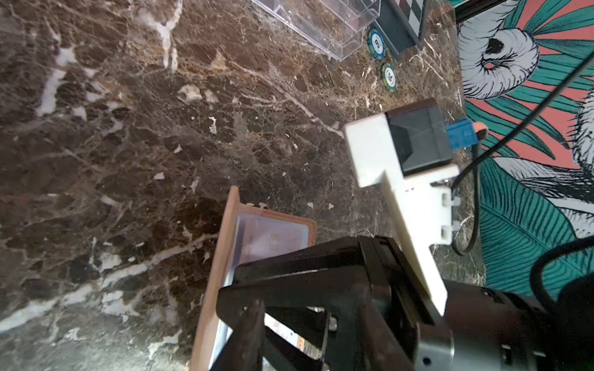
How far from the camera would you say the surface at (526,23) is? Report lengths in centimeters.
Somewhere near 56 cm.

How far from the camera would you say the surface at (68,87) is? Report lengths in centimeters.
Somewhere near 15 cm.

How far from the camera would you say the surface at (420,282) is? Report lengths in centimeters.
Somewhere near 13 cm.

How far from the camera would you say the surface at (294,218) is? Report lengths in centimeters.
Somewhere near 24 cm.

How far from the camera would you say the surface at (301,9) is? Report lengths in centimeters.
Somewhere near 26 cm.

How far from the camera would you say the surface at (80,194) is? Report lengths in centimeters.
Somewhere near 15 cm.

